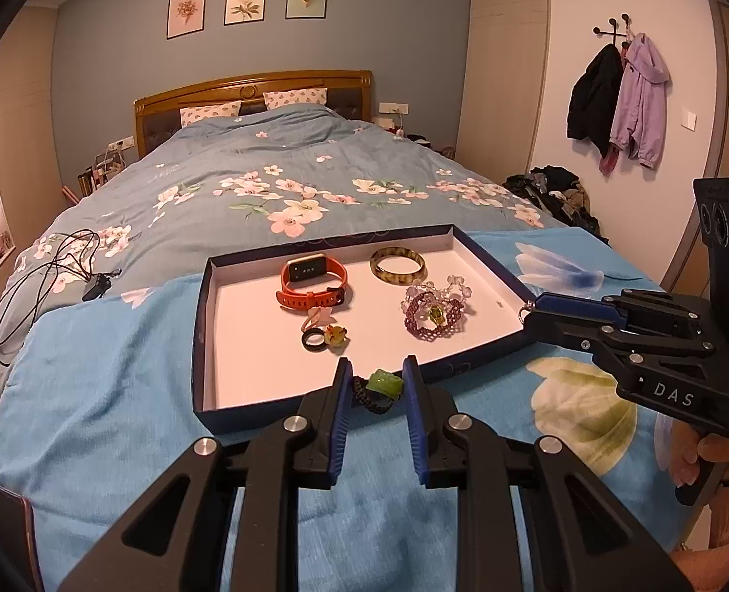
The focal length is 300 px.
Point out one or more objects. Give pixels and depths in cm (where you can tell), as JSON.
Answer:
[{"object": "green stone", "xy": [380, 390], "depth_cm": 11.9}, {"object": "dark blue tray", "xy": [204, 317], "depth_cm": 23.5}, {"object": "purple bead bracelet", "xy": [434, 312]}, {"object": "green-brown bangle", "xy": [398, 266]}, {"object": "orange watch", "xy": [314, 283], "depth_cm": 30.9}, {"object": "black cable", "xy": [36, 278]}]

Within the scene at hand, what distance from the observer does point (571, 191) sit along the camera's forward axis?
1.319m

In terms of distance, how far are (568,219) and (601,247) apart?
109.6 centimetres

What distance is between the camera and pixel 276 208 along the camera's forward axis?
0.565 meters

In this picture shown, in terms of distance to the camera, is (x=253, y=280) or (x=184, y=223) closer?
(x=253, y=280)

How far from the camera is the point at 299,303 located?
0.269m

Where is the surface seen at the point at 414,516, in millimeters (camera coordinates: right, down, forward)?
(28, 130, 141)

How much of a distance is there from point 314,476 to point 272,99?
2161 mm

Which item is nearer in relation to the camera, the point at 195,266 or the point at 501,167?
the point at 195,266

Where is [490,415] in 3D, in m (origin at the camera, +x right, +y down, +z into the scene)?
(0.092, 0.089, 0.195)

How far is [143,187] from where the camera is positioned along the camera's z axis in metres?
0.794

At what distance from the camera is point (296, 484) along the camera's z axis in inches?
2.65

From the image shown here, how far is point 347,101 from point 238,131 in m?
0.869

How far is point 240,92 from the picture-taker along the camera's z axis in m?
1.606

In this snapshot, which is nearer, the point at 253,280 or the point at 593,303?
the point at 593,303

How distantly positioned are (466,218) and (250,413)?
635mm

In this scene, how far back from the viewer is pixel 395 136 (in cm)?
142.4

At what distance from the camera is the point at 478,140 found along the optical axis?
2118 millimetres
